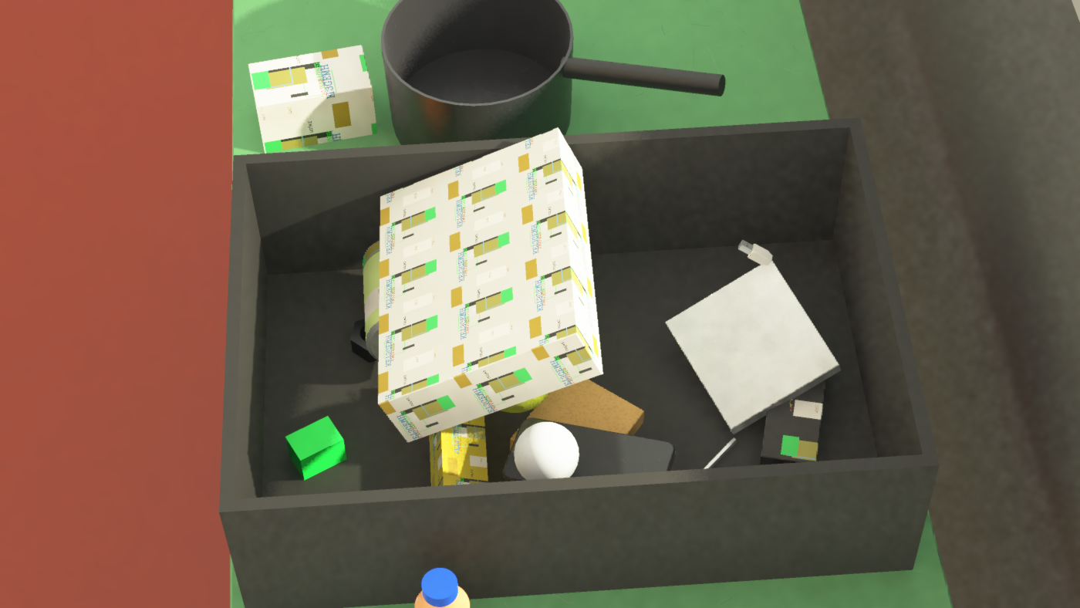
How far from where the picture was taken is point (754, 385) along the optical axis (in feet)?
6.139

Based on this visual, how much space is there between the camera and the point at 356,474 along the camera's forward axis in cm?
186.2

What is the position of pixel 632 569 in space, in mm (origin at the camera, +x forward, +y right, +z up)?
(1759, 82, -235)

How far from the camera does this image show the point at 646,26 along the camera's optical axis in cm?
223.0

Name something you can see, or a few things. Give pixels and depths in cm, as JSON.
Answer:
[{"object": "ball", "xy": [546, 452], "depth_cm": 171.2}]

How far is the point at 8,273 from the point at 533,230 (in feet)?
4.859

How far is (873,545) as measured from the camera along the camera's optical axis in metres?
1.754

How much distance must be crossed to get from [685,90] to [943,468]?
0.571 m

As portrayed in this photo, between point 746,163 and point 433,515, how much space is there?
500mm

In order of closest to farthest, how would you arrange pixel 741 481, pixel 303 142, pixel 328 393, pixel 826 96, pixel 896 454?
pixel 741 481 < pixel 896 454 < pixel 328 393 < pixel 303 142 < pixel 826 96

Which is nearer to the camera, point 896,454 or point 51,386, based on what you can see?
point 896,454

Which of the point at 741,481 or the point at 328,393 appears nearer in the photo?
the point at 741,481

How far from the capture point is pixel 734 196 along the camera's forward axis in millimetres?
1965

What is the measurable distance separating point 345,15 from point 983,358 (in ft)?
2.636

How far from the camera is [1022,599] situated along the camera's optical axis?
1.971 metres

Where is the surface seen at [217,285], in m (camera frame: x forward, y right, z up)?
(3.002, -0.487, 0.029)

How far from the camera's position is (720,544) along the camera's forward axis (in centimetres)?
173.5

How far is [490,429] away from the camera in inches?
74.46
